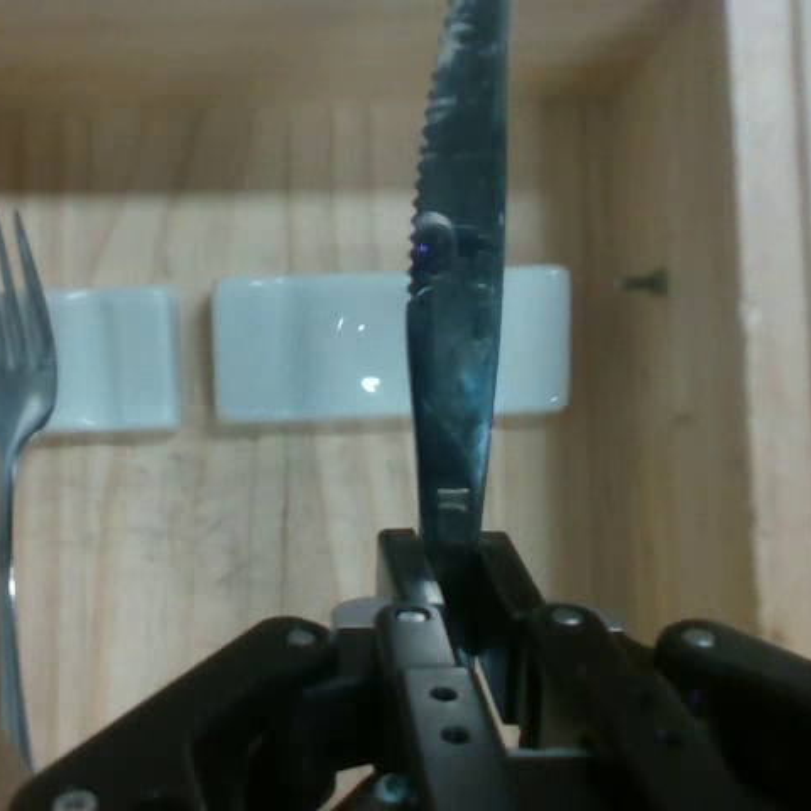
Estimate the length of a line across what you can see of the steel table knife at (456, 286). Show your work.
Physical size ≈ 1.6 cm
Opposite edges: (410, 284), (502, 289)
Apparent size = √((502 − 410)² + (289 − 284)²) = 92 px
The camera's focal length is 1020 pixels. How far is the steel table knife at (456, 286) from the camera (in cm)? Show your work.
Distance from the camera = focal length × physical size ÷ apparent size = 1020 × 1.6 ÷ 92 = 17.7 cm
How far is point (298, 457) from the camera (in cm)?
32.1
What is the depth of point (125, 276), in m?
0.33
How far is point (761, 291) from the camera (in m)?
0.23
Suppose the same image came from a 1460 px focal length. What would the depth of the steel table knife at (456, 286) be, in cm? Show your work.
Distance from the camera = focal length × physical size ÷ apparent size = 1460 × 1.6 ÷ 92 = 25.4 cm
